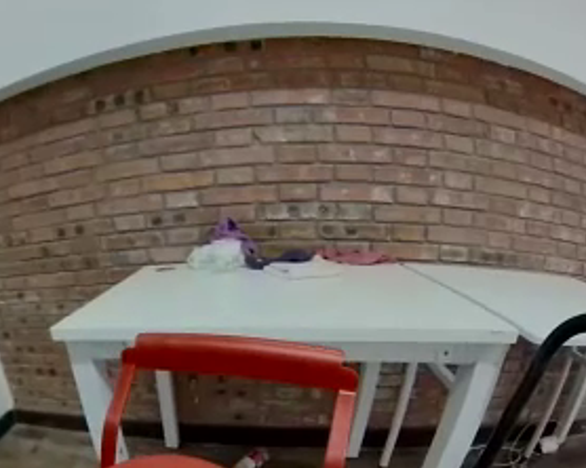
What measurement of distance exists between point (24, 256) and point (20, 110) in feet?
1.815

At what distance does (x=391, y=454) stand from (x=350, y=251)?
76.0cm

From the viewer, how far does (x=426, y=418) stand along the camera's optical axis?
3.975 feet

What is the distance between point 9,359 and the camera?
0.950m

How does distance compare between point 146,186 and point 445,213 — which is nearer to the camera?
point 146,186

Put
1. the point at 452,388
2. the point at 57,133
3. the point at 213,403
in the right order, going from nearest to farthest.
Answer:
the point at 452,388, the point at 57,133, the point at 213,403

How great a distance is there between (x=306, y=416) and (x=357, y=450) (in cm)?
24.0

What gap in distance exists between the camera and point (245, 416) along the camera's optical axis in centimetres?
110.6

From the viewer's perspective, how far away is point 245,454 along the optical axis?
3.471 feet

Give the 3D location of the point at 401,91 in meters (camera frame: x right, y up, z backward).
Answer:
(0.352, 0.447, -1.085)

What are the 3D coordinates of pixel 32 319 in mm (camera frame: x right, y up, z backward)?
(-1014, -281, -956)

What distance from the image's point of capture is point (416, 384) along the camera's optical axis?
3.891ft

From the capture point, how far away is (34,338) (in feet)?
3.158

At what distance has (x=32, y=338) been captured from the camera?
0.962 m

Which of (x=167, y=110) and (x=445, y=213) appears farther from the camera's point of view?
(x=445, y=213)

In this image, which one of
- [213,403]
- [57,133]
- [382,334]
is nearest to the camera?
[382,334]

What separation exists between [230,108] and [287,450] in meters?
1.242

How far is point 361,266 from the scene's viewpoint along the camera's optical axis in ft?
3.184

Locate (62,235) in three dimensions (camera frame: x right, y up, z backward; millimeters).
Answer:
(-791, 48, -959)

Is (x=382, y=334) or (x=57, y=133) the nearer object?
(x=382, y=334)

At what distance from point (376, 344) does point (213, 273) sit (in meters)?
0.483

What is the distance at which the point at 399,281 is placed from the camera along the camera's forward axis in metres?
0.818

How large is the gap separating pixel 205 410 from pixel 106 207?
0.855 meters
